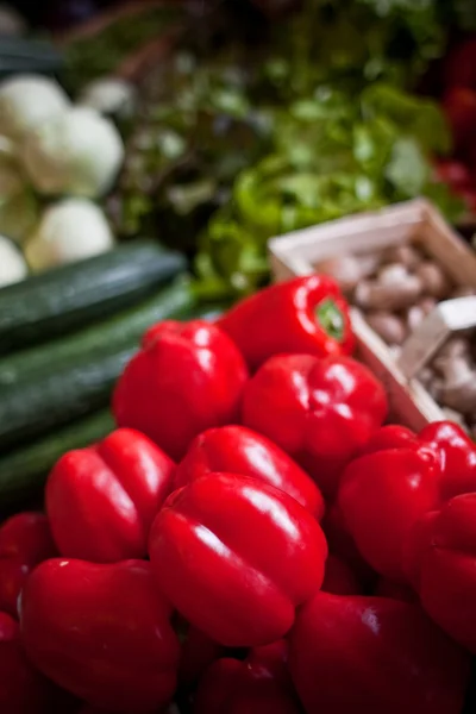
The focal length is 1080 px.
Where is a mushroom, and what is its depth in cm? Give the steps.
Location: (389, 289)
Edge pixels: (355, 299), (420, 282)
Size in pixels = sqrt((420 - 355)^2 + (299 - 282)^2) = 67 px
Physical size: about 4.7 cm
Distance = focal length * physical size / size in pixels = 1080 * 4.7 / 67 = 75.8 cm
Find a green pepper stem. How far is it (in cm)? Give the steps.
Location: (331, 319)
Edge pixels: (323, 300), (340, 340)
Size in pixels = sqrt((340 - 323)^2 + (340 - 300)^2) = 43 px
Physical size: about 2.8 cm
Distance = focal length * physical size / size in pixels = 1080 * 2.8 / 43 = 70.3 cm
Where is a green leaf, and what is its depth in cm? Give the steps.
Location: (408, 116)
Edge pixels: (364, 91), (450, 139)
Size in pixels = sqrt((450 - 364)^2 + (139 - 91)^2) = 98 px
Physical size: about 8.7 cm
Distance = focal length * physical size / size in pixels = 1080 * 8.7 / 98 = 95.9 cm
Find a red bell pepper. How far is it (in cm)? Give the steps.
Location: (237, 557)
Edge pixels: (168, 500), (294, 607)
Size in pixels = sqrt((294 - 168)^2 + (607 - 500)^2) = 165 px
Physical size: about 8.5 cm
Distance = focal length * physical size / size in pixels = 1080 * 8.5 / 165 = 55.6 cm
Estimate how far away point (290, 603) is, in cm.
55.7
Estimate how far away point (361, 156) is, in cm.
89.2
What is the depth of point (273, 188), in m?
0.88
